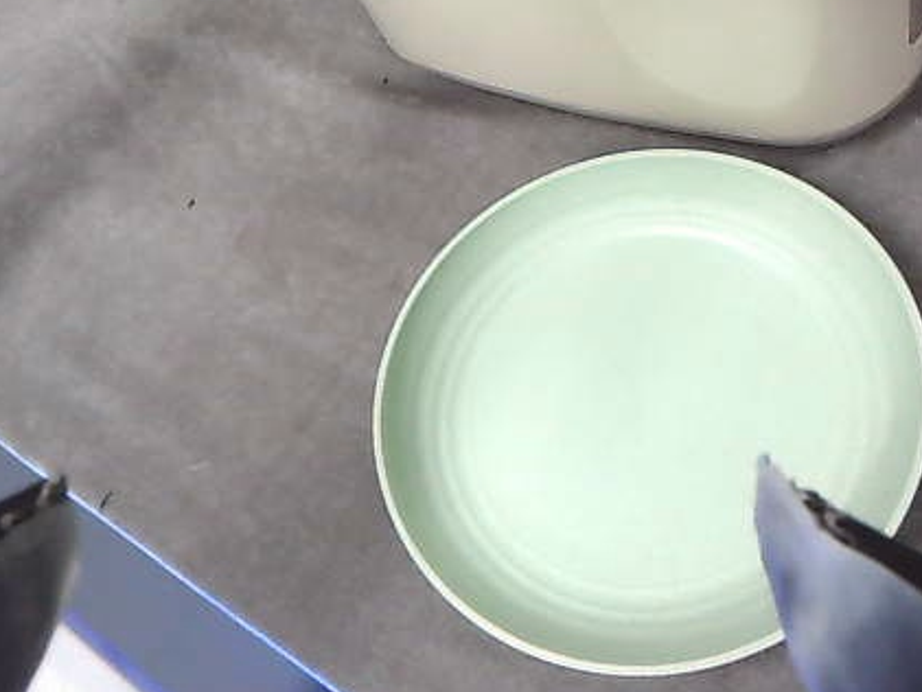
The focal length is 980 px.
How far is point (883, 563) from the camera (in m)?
0.105
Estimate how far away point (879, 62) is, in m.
0.346
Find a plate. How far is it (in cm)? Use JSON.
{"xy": [653, 320], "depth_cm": 38.8}
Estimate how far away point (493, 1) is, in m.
0.381
